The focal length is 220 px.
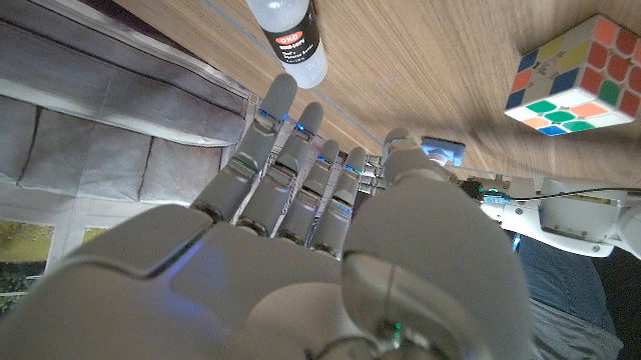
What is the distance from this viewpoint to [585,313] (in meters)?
0.814

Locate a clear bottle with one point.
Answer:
(291, 40)

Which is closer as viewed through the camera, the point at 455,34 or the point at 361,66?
the point at 455,34

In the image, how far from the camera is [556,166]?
1.262 ft

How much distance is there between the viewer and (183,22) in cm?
42.3

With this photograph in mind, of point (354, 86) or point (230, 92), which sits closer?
point (354, 86)

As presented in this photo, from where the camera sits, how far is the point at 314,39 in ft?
0.845

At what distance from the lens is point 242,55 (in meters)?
0.458

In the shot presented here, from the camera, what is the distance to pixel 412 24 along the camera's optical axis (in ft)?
0.753

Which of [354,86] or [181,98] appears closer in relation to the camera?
[354,86]

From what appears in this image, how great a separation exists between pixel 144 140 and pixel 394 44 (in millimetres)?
555

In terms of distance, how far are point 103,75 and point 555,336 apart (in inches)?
62.35

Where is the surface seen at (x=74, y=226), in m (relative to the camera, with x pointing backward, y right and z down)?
(-0.460, -0.511, 0.075)

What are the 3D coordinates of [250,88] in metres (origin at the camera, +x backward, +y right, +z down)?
(-0.638, -0.204, -0.262)

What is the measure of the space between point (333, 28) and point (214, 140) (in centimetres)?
45.5

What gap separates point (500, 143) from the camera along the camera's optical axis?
386 millimetres

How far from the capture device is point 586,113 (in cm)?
17.4

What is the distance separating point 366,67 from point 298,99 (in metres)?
0.272
